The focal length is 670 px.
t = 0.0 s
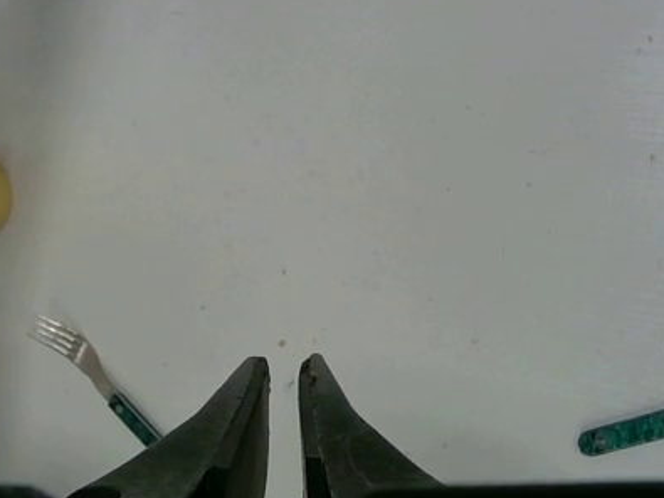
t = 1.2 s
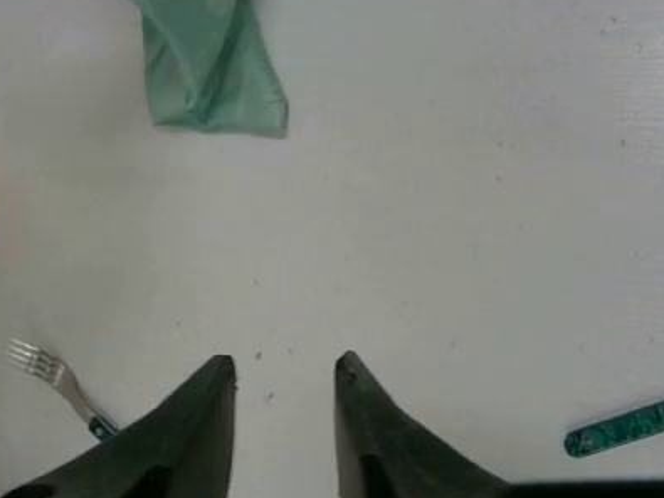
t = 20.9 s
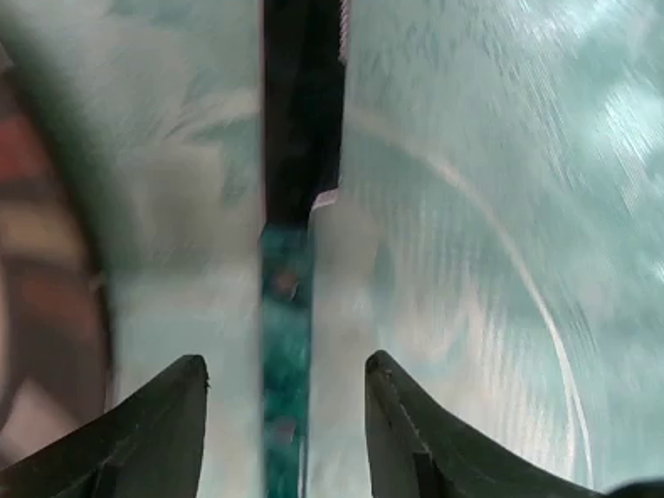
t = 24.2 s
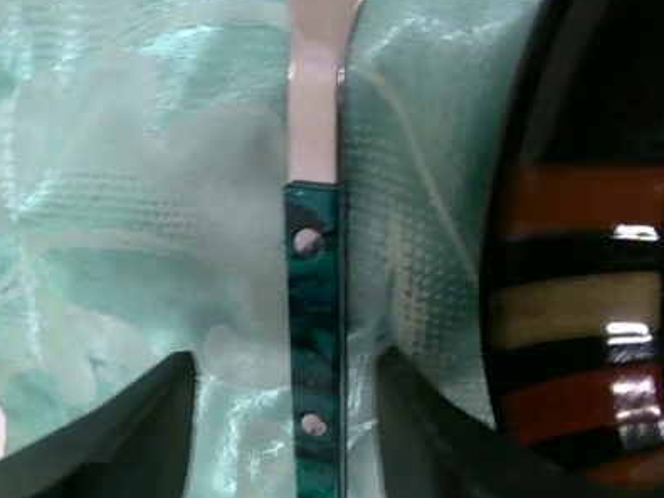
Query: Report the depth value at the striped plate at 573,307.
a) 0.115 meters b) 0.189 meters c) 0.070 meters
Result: a
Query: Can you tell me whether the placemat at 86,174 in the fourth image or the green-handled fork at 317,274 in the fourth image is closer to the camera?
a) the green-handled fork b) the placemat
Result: a
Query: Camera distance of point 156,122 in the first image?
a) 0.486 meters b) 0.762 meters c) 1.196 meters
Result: a
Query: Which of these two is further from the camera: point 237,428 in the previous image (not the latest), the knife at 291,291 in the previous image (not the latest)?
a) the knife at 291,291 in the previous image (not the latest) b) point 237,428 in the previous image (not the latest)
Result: b
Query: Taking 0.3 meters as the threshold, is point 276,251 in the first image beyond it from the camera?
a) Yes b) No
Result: a
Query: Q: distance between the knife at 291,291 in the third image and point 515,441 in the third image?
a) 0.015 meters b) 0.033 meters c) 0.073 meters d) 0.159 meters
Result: c
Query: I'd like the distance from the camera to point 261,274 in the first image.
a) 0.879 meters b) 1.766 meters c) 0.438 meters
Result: c
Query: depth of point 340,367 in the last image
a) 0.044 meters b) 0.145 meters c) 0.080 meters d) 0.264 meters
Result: b
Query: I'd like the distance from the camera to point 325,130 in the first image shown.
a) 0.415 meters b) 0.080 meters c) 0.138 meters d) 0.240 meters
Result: a
